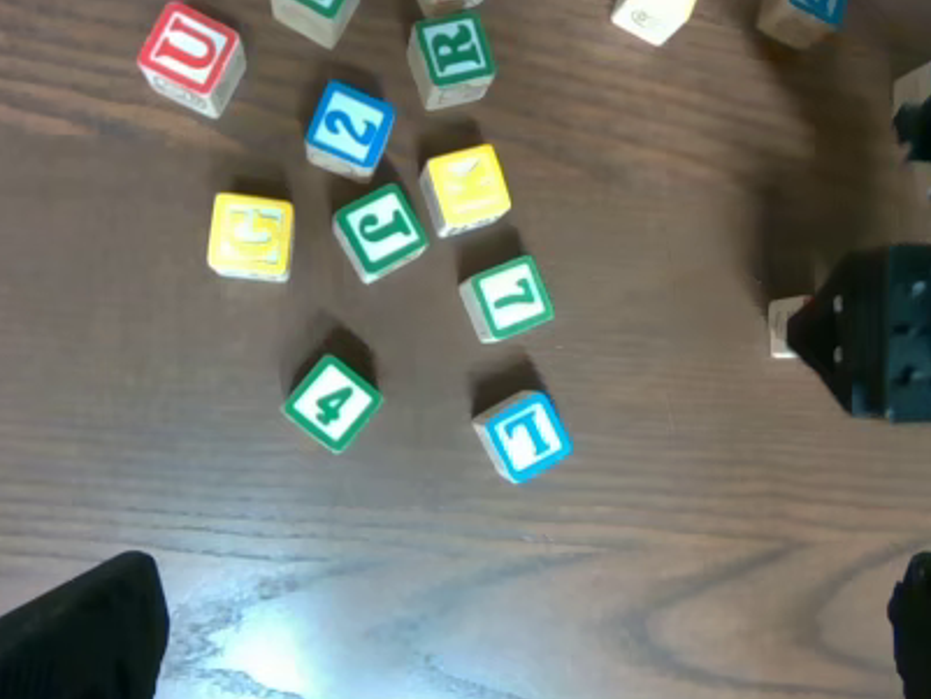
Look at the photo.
> With 12 o'clock as straight ahead, which is closer to the direction of the yellow block at [251, 238] for a viewer in front of the camera looking back at it: 3 o'clock or 9 o'clock?
3 o'clock
> In the camera's view, shifting the gripper which way, right or left, would widen the sideways gap to the yellow block at [251, 238]?
right
> If you rotated this photo by 180 degrees, would the yellow block at [251, 238] be the higher of the two, compared with the blue-topped block at [356, 117]?
yes
